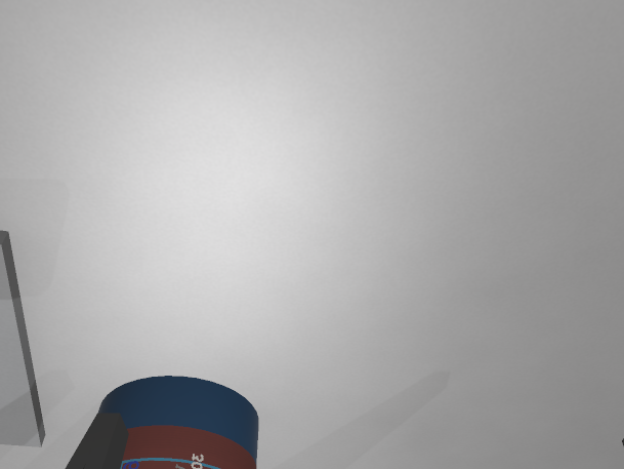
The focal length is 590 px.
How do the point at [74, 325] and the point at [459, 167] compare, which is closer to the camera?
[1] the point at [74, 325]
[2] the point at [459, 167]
2

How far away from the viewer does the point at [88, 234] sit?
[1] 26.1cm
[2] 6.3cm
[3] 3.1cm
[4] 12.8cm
4

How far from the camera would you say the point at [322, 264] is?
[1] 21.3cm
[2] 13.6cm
2

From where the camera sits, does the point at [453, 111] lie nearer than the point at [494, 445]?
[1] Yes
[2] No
1

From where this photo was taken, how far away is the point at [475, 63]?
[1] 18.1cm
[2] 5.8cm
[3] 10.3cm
3

